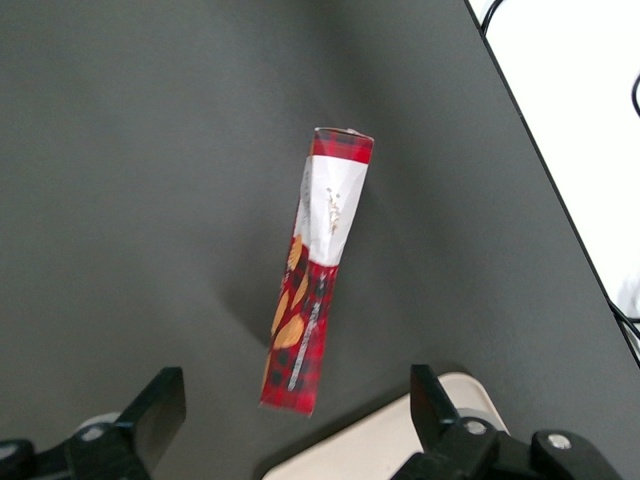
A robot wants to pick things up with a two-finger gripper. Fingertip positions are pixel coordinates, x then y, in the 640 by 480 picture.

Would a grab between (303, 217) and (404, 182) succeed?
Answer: No

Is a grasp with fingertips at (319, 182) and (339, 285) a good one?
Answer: No

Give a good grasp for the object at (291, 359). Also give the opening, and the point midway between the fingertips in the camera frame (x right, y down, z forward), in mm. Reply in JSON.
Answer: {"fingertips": [[275, 255], [358, 305]], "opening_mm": 75, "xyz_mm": [-4, 27, 299]}

